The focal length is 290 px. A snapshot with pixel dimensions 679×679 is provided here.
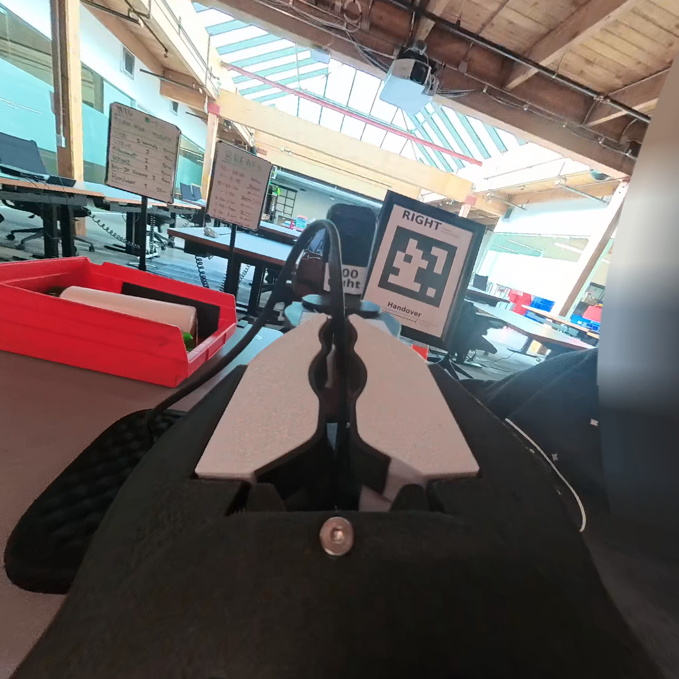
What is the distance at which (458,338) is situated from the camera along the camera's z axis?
2411mm

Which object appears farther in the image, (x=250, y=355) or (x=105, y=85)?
(x=105, y=85)

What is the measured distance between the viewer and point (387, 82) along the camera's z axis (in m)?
3.04

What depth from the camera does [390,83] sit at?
304.1 cm

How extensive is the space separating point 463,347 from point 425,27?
11.026 feet

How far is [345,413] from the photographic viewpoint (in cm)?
13.5

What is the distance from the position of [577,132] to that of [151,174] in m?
5.15

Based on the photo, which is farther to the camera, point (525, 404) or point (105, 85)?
point (105, 85)

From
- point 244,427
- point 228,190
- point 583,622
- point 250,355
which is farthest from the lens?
point 228,190

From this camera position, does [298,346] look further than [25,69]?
No

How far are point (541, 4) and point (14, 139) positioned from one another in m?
5.22

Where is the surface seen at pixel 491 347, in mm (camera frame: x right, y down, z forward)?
(1310, 69, 2453)

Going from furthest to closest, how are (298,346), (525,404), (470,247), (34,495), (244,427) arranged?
1. (470,247)
2. (525,404)
3. (34,495)
4. (298,346)
5. (244,427)

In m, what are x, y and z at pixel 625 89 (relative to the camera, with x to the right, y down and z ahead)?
(3.309, -2.887, 3.289)

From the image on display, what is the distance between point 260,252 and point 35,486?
1.75 meters

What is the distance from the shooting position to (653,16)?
248.9cm

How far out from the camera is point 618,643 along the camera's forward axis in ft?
0.14

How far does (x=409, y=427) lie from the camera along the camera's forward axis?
7.3 centimetres

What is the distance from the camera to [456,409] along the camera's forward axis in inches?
3.07

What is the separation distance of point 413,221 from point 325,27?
413.5cm

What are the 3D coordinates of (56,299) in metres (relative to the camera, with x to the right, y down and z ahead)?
(-0.347, -0.050, 0.353)

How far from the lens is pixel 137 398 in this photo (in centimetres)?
38.1

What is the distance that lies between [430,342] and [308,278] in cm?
158.2
